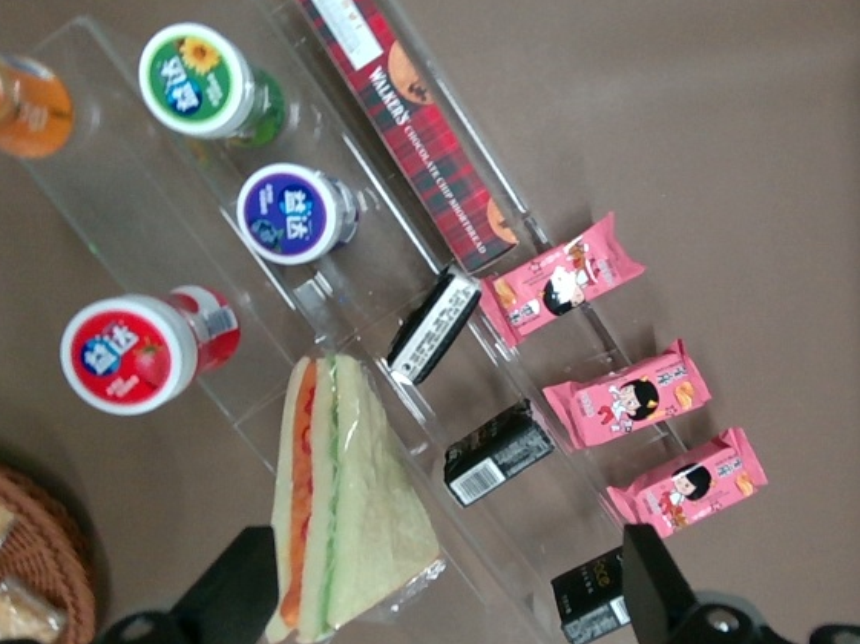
By how much should the gripper move forward to bring its tips level with the black box near x=589, y=598? 9.4 inches
Give me the side offset to the black box near x=589, y=598, measured from the fingertips. Right 3.0 inches
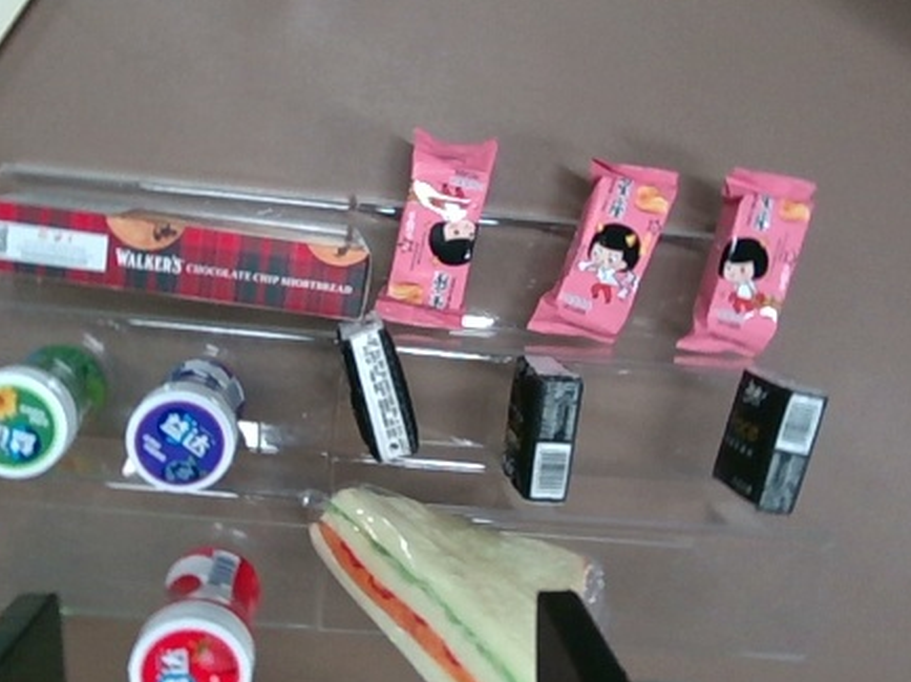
By how much should the gripper move forward to bring its tips level with the black box near x=775, y=416? 11.7 inches
Give me the side offset to the sandwich near x=448, y=584, measured from the fingertips. Right 2.0 inches
